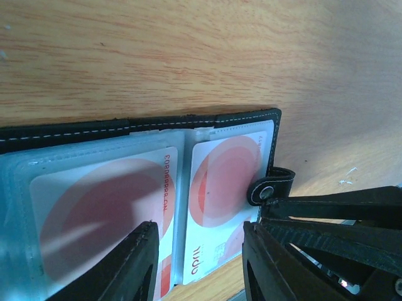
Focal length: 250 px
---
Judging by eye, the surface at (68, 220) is 0.079 m from the camera.
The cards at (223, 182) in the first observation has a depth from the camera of 0.129 m.
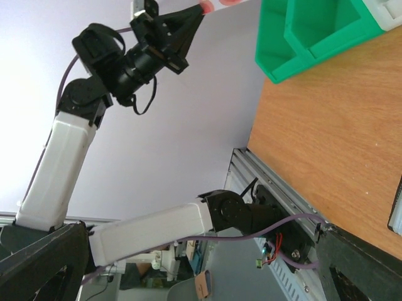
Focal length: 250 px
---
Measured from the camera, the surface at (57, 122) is 0.384 m away.
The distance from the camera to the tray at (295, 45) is 0.384 m.
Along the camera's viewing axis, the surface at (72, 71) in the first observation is 0.079 m out.
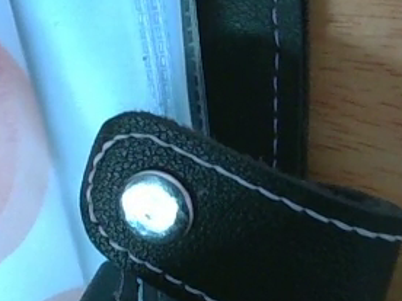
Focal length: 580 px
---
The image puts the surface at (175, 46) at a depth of 0.081 m.
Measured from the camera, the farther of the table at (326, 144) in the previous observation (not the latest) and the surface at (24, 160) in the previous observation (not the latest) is the surface at (24, 160) in the previous observation (not the latest).
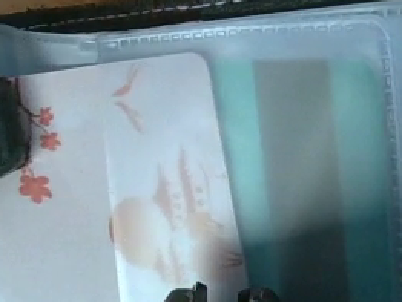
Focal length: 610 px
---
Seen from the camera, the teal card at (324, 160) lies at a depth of 0.082 m.
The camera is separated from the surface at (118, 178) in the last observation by 0.108 m.
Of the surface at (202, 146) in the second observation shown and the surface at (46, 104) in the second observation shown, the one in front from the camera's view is the surface at (46, 104) in the second observation shown.
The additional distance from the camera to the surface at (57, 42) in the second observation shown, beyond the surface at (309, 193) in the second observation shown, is 0.167 m.
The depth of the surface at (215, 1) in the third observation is 0.079 m.
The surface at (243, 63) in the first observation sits 0.125 m from the camera.
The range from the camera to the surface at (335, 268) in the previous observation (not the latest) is 0.069 m.
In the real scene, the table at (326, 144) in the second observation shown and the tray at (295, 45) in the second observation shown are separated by 0.164 m, point to point.
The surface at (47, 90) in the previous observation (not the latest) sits 0.088 m from the camera.
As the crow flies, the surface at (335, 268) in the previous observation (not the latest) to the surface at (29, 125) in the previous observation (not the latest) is 0.051 m.
